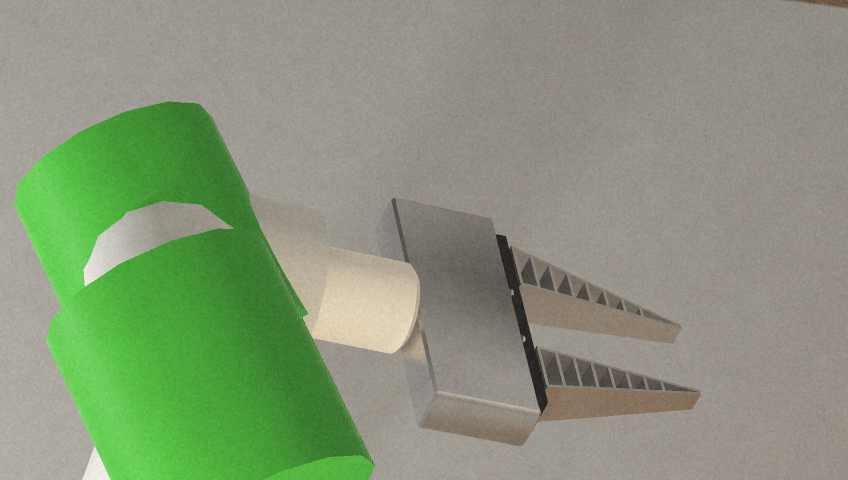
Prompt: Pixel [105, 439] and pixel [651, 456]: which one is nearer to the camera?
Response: pixel [105, 439]

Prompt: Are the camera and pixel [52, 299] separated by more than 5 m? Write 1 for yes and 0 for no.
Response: 0

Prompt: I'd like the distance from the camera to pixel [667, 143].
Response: about 2.34 m

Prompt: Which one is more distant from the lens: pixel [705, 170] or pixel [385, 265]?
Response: pixel [705, 170]

